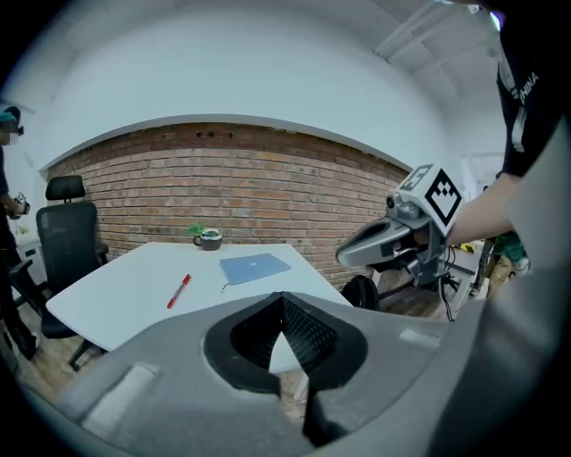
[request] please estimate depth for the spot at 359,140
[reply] ~0.737 meters
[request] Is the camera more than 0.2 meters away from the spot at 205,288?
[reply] yes
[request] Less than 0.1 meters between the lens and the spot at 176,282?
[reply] no
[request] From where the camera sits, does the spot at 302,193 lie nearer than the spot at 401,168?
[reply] yes
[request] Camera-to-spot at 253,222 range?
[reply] ~0.805 meters
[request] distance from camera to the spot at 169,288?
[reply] ~0.274 meters
